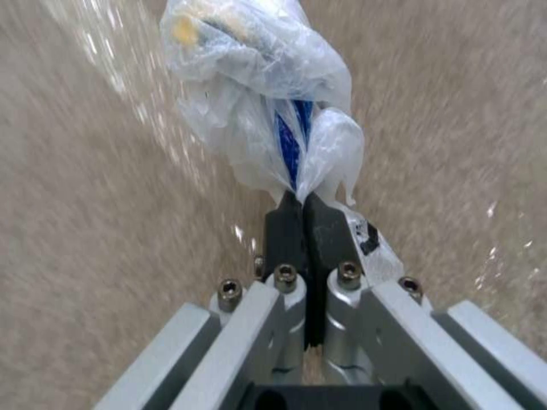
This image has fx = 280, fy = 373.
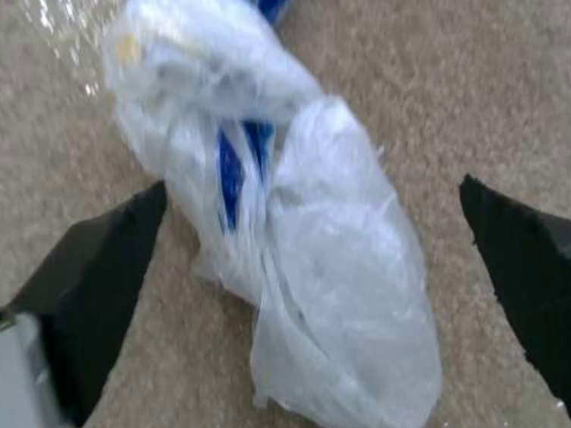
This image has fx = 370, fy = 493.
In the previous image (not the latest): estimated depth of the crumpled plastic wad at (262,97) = 5.0 inches.
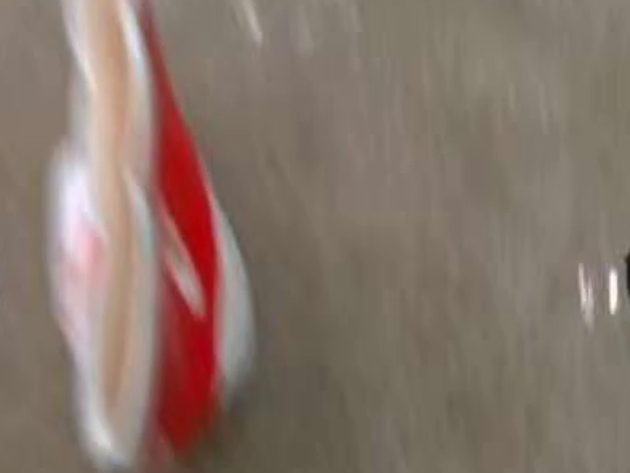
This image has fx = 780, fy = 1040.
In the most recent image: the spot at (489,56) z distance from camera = 16.1 inches.
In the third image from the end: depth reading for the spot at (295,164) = 5.0 inches.
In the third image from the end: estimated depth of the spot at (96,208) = 5.9 inches.
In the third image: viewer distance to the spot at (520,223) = 14.8 inches.
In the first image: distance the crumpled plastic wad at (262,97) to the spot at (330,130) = 1.3 inches.
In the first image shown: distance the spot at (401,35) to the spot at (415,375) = 7.7 inches.
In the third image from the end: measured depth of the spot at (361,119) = 7.2 inches.
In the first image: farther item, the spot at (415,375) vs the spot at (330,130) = The spot at (330,130).
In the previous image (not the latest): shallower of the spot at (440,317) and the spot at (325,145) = The spot at (325,145).
